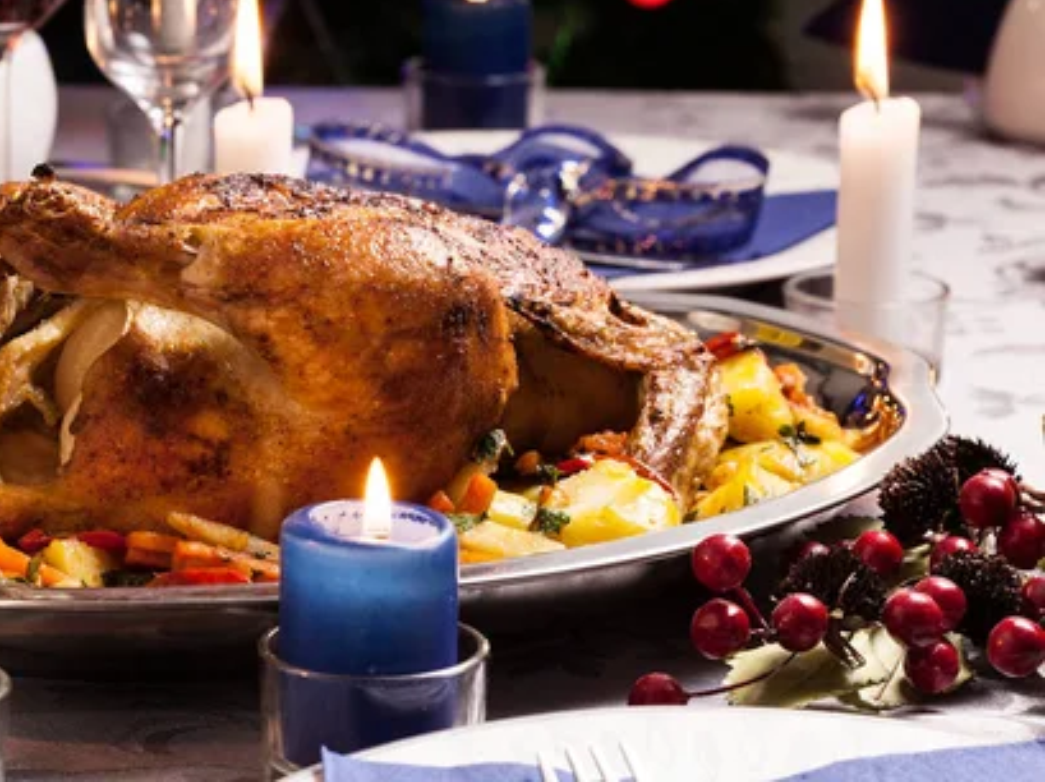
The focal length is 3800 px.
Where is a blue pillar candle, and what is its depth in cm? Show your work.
Pixel: (366, 624)
Opposite edges: (351, 750), (381, 471)
Span in the image = sqrt((381 - 351)^2 + (750 - 471)^2) = 281 px
Real span: about 8.3 cm
Distance = focal length * real span / span in the image = 3800 * 8.3 / 281 = 112.2 cm
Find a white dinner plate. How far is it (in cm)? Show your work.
Pixel: (668, 162)
Opposite edges: (417, 136), (831, 244)
Span in the image = sqrt((831 - 417)^2 + (244 - 136)^2) = 428 px
Real span: about 20.9 cm
Distance = focal length * real span / span in the image = 3800 * 20.9 / 428 = 185.6 cm
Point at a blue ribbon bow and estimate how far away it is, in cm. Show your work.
Pixel: (563, 185)
Opposite edges: (312, 154), (757, 215)
Span in the image = sqrt((757 - 312)^2 + (215 - 154)^2) = 449 px
Real span: about 20.5 cm
Distance = focal length * real span / span in the image = 3800 * 20.5 / 449 = 173.5 cm
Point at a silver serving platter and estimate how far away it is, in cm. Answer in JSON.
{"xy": [254, 612], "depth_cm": 118.6}
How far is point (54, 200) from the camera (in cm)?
123.9
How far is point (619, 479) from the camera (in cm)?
127.6
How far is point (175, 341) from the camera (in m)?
1.255
